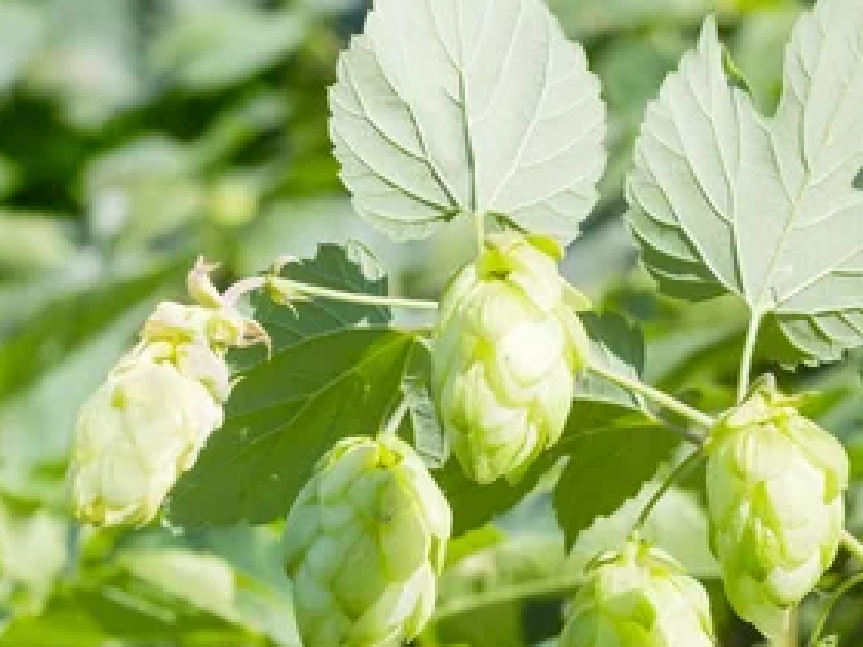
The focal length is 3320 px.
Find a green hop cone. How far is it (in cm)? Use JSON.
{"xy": [775, 506], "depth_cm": 43.6}
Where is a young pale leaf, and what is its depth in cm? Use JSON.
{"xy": [787, 161], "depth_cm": 48.2}
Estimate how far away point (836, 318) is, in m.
0.490
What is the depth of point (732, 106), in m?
0.481
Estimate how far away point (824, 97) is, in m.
0.480
